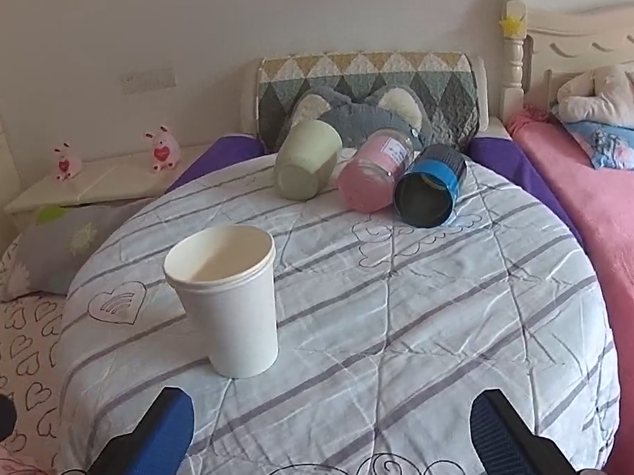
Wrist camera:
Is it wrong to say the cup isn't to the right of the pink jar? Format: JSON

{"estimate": "no"}

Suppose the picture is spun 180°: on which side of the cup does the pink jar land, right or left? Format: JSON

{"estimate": "left"}

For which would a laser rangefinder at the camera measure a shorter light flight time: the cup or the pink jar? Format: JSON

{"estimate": "the cup"}

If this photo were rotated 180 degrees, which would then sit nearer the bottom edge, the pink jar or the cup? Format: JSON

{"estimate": "the pink jar"}

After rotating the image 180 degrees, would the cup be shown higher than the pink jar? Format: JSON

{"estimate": "yes"}

